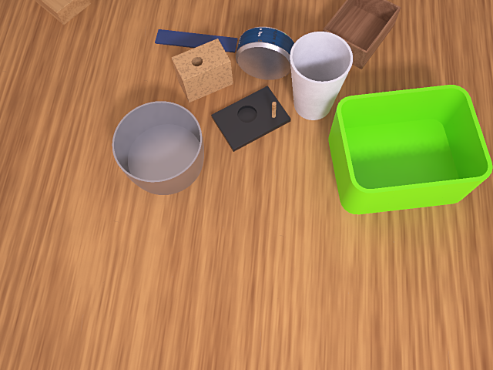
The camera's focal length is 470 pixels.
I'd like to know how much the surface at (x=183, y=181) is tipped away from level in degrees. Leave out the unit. 86
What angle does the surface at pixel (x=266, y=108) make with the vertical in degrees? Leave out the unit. 90
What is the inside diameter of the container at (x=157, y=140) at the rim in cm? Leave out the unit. 11.4
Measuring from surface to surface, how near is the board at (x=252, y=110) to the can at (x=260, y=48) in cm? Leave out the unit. 1.2
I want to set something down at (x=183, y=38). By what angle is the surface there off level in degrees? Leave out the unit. 0
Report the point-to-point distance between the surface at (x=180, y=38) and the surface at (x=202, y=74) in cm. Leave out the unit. 12.5
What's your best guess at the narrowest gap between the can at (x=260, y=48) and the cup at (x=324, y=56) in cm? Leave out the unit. 1.6
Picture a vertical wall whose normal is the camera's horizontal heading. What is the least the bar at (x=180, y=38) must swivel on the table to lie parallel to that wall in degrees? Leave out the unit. 9
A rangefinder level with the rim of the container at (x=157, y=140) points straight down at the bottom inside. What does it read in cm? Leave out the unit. 5.4
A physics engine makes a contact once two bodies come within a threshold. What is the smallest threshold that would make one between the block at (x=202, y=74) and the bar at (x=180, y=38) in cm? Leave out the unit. 2.1
